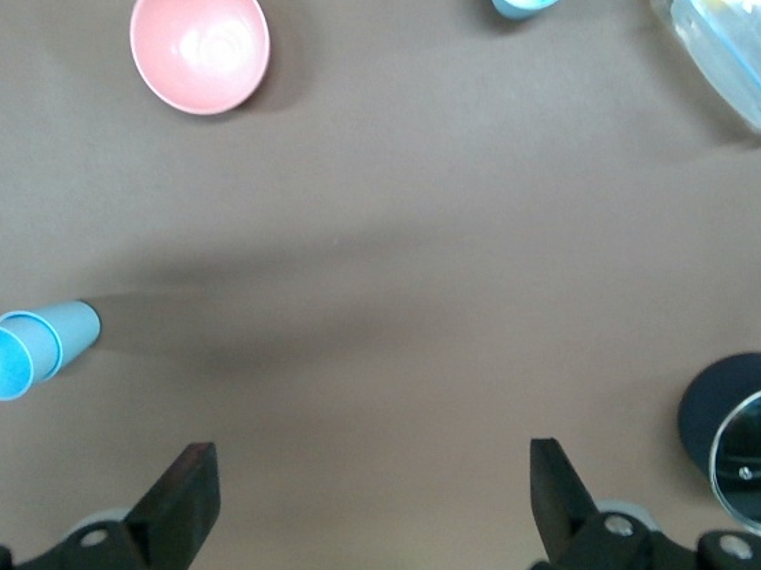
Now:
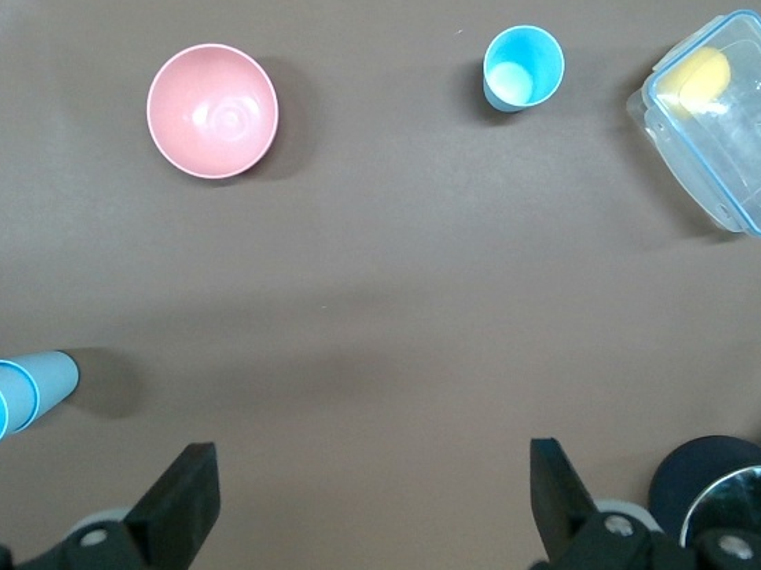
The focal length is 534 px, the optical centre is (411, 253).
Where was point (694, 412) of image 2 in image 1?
[726, 330]
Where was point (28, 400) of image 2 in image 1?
[51, 351]
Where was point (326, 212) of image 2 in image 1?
[329, 142]
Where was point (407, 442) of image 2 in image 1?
[429, 373]
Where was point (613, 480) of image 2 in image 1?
[641, 401]
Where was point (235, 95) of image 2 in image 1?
[223, 21]
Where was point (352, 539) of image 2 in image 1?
[380, 467]
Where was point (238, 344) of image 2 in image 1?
[252, 284]
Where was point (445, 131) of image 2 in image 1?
[451, 44]
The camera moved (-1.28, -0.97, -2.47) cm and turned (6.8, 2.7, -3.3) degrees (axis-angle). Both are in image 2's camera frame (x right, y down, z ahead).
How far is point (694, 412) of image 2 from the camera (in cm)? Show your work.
In image 1: (726, 330)
Lens distortion: small
Without the rotation = (726, 330) rotated by (-6.8, -2.7, 3.3) degrees = (694, 411)
Parallax in y = 411 - 412 = -1 px, too small to triangulate
Depth by eye ~ 60.9 cm
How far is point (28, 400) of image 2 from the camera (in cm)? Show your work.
In image 1: (51, 351)
Lens distortion: small
Without the rotation = (51, 351) rotated by (-6.8, -2.7, 3.3) degrees = (-5, 400)
Parallax in x = -5 - 28 = -33 px
Pixels from centre = -5 - 411 = -416 px
Depth = (focal length * move right - pixels from centre * move ahead) / parallax = (534 * (-1.28) - (-416) * (-2.47)) / (-33) = (-683.52 - 1027.52) / (-33) = -1711.04 / (-33) = 51.8 cm
